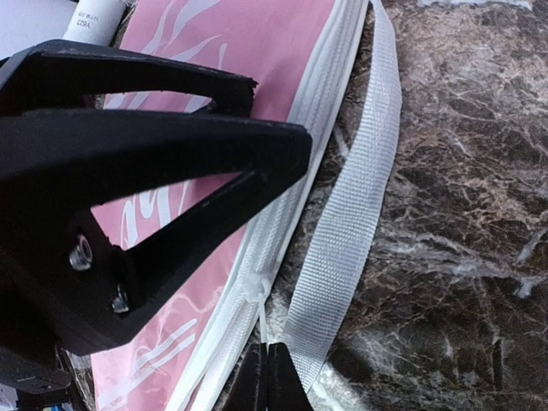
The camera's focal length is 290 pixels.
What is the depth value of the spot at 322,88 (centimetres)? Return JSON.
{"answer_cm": 9.8}
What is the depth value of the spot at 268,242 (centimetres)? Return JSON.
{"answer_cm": 11.0}
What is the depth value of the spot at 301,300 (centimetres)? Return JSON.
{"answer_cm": 10.3}
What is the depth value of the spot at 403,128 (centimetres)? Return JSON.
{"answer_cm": 8.4}
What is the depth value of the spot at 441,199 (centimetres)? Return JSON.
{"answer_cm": 7.6}
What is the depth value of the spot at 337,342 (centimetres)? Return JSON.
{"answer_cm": 9.4}
